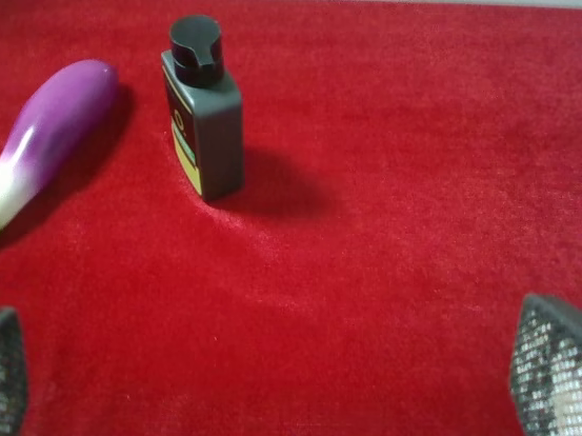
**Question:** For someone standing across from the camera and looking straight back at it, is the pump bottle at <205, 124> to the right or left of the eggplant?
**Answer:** left

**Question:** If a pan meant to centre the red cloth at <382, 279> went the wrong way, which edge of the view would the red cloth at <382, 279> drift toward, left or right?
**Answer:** right

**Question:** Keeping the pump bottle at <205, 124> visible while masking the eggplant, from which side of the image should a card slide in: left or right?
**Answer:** left

